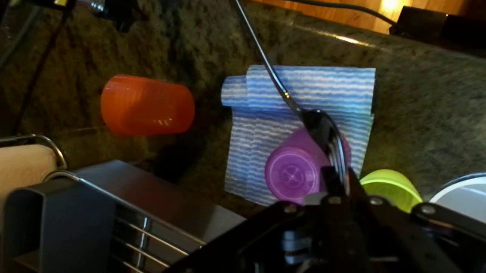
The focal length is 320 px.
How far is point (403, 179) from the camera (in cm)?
29.2
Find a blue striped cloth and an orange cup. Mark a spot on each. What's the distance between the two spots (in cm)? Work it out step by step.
Blue striped cloth: at (258, 158), depth ≈ 37.6 cm
Orange cup: at (146, 104), depth ≈ 35.7 cm
Gap across the image ≈ 14.0 cm
Depth gap = 37.6 - 35.7 = 1.9 cm
Total distance = sqrt(gap across the image^2 + depth gap^2) = sqrt(14.0^2 + 1.9^2) = 14.1 cm
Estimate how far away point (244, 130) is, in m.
0.377
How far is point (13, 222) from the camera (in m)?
0.333
